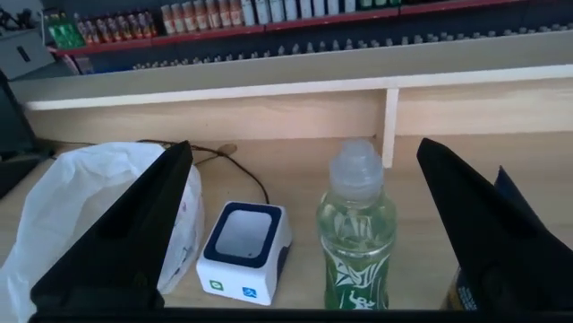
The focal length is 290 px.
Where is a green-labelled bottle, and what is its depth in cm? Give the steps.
Pixel: (355, 235)
Edge pixels: (318, 224), (396, 224)
Size in pixels = 396 - 318 = 78 px
Actual size ≈ 6.2 cm
Depth = focal length × actual size / size in pixels = 290 × 6.2 / 78 = 23.1 cm
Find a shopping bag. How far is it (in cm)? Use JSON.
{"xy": [81, 211], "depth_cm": 53.9}
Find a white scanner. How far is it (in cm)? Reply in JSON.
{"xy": [243, 247], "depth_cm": 36.7}
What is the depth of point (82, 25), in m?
1.851
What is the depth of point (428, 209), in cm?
44.7
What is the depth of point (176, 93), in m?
0.458
